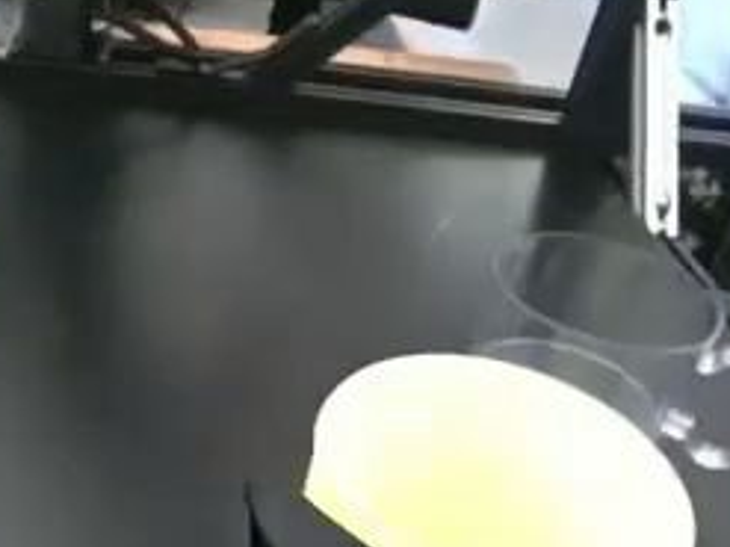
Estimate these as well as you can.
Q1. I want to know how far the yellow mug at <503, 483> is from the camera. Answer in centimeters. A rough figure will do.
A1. 25 cm.

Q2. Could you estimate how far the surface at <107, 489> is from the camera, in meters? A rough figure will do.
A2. 0.33 m.

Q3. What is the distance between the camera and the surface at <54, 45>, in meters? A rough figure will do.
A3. 0.63 m.

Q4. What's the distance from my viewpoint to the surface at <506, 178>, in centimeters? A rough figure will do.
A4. 65 cm.

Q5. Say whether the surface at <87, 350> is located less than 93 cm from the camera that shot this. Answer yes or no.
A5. Yes.

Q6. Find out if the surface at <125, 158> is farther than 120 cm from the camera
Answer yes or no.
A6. No.

